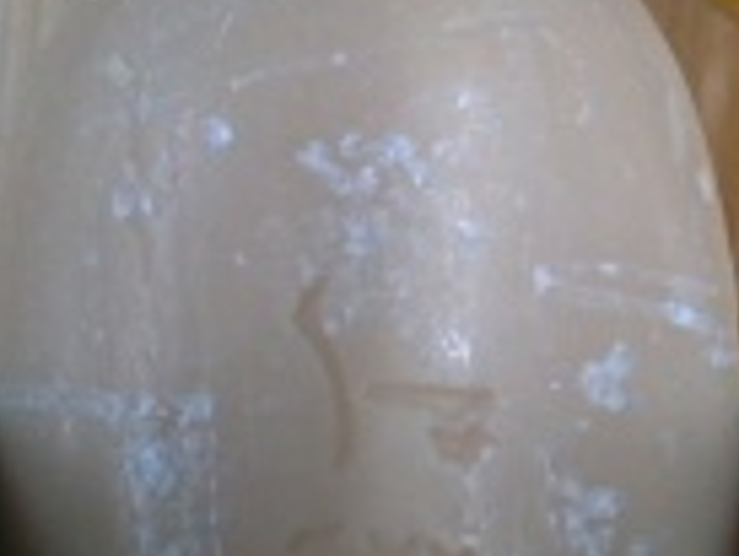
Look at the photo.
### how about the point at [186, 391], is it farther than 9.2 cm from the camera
No

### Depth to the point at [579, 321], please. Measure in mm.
77 mm

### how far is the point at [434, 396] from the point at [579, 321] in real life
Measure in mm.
11 mm

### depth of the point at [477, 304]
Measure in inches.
2.9 in

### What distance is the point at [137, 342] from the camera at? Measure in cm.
7.5 cm

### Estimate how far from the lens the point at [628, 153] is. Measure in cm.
8.4 cm

